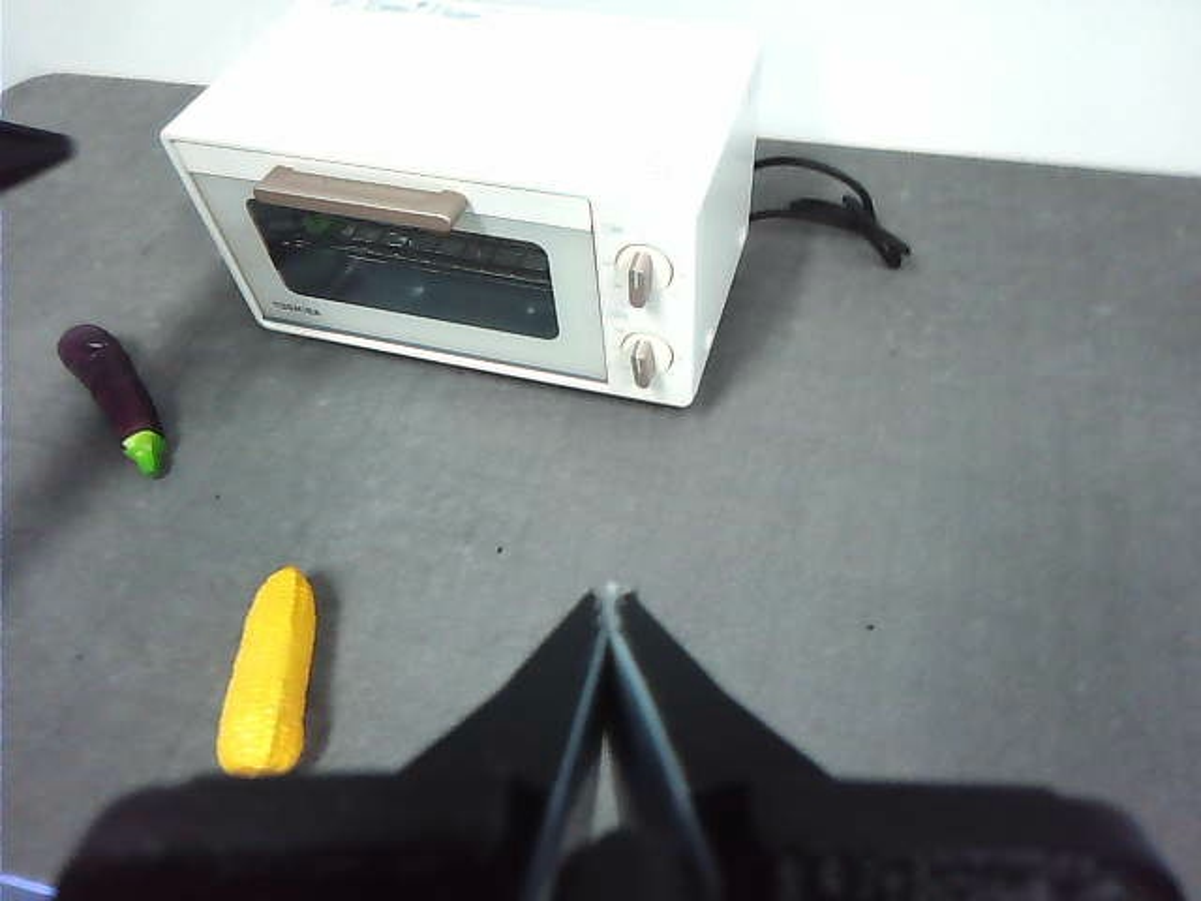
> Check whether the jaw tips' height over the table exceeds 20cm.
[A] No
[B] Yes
[B]
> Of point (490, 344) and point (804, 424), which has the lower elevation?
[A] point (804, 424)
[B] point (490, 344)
[A]
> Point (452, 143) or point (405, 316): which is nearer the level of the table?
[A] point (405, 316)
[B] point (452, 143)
[A]
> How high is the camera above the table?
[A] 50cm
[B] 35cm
[A]
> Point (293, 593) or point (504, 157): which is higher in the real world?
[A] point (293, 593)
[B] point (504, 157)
[B]
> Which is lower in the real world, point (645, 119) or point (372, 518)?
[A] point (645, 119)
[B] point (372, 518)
[B]
